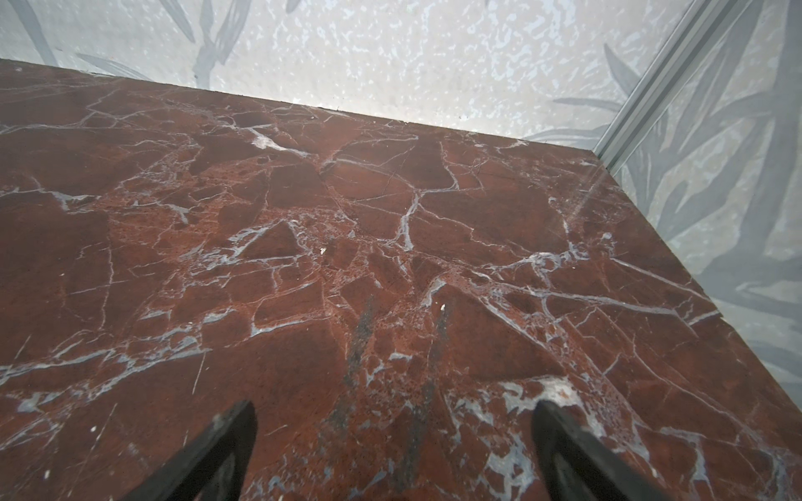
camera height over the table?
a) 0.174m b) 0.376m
a
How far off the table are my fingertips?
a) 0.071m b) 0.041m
a
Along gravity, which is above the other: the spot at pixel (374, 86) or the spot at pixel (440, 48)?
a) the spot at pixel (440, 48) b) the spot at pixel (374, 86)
a
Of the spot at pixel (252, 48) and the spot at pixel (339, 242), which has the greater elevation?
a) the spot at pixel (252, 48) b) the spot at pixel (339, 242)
a
